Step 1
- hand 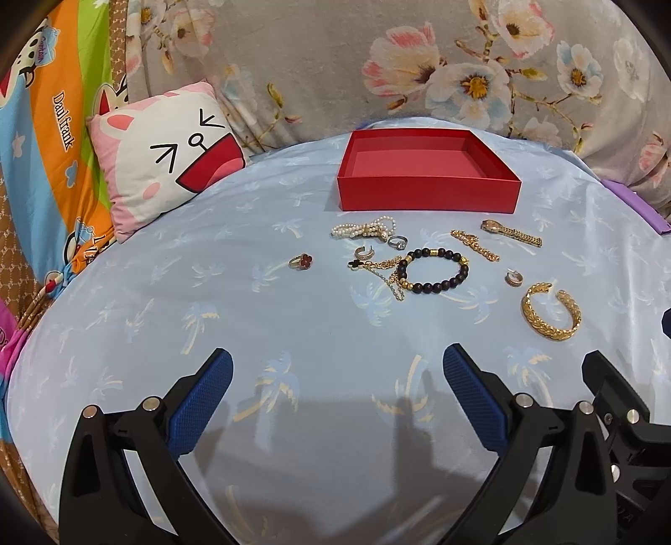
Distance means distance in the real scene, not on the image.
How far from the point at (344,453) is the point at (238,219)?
13.3 in
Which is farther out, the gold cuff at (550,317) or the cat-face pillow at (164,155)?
the cat-face pillow
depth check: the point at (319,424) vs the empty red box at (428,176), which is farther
the empty red box at (428,176)
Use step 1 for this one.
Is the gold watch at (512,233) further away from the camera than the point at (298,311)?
yes
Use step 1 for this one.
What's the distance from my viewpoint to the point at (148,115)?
14.8 in
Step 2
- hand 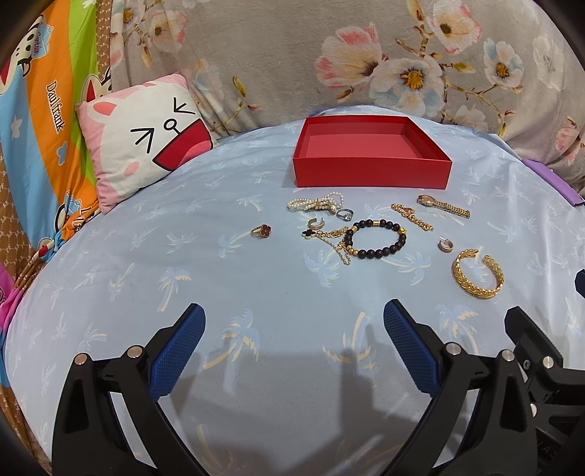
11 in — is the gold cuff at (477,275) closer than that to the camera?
yes
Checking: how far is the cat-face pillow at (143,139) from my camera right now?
16.1 in
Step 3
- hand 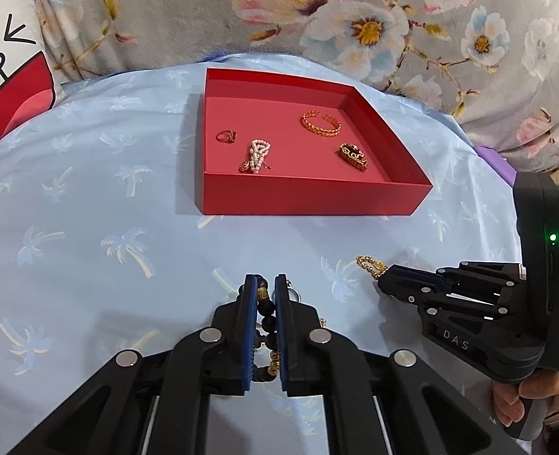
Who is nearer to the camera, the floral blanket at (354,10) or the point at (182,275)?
the point at (182,275)
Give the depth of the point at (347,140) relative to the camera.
14.8 in
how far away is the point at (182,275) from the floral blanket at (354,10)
20.2 in
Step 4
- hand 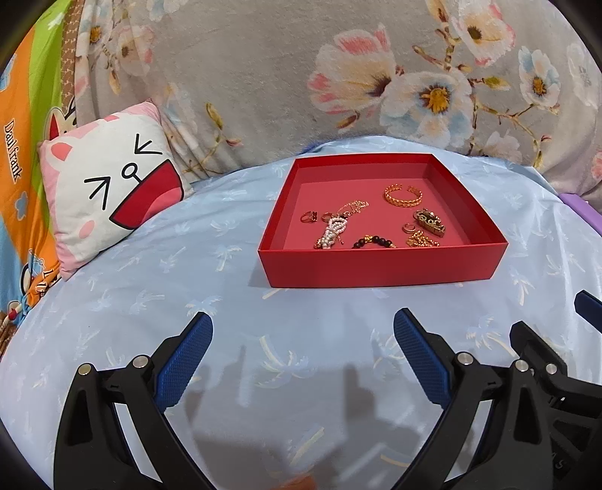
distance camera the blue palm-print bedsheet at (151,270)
10.9 in
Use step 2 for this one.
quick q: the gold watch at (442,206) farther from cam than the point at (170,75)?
no
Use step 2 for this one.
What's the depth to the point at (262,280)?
7.8 in
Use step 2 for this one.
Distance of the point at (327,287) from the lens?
7.2 in
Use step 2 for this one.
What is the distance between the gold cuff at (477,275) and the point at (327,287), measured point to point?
6.0 in
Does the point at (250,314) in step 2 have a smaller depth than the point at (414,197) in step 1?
yes
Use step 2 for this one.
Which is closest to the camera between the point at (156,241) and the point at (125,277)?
the point at (125,277)
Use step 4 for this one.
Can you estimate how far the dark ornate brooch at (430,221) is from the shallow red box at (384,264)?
4.8 in
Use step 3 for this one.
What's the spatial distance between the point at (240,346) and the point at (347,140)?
14.0 in
